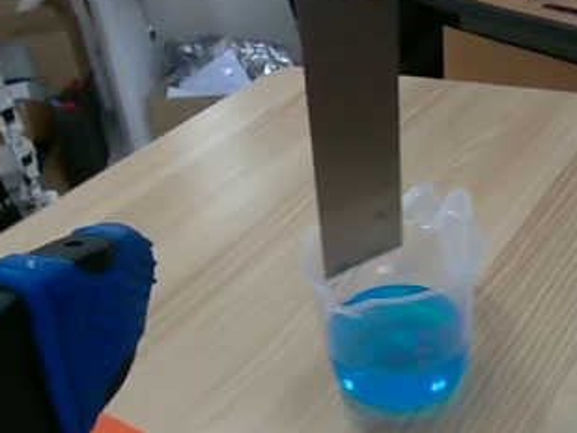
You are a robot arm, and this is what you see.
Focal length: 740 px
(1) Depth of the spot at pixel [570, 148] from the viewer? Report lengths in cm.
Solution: 62.4 centimeters
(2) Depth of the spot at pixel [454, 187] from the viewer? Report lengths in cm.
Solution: 59.6 centimeters
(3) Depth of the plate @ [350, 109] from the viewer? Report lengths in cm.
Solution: 30.3 centimeters
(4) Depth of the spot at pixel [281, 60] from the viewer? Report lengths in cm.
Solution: 248.3 centimeters
